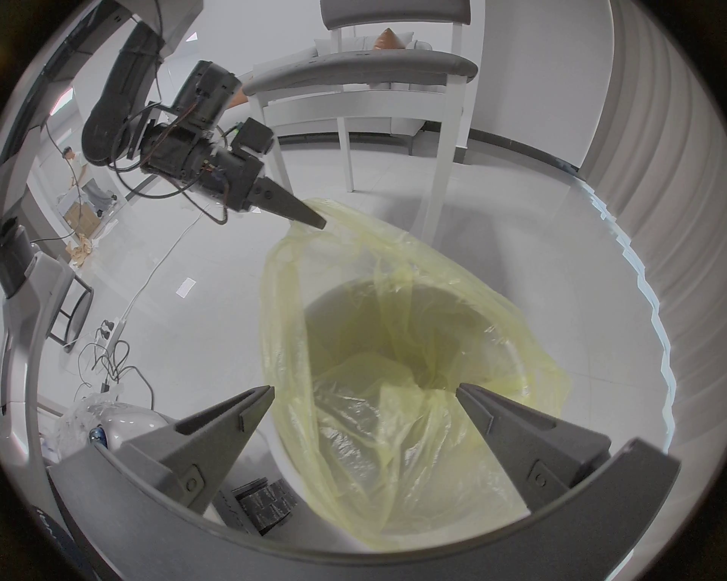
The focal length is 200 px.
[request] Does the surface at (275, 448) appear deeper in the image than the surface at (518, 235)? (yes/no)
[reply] No.
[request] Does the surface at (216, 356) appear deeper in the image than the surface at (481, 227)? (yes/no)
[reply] No.
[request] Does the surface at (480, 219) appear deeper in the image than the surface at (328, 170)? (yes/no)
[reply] No.
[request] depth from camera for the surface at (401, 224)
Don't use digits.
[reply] Sixty-two centimetres.
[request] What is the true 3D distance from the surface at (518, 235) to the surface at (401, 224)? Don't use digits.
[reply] Forty-three centimetres.
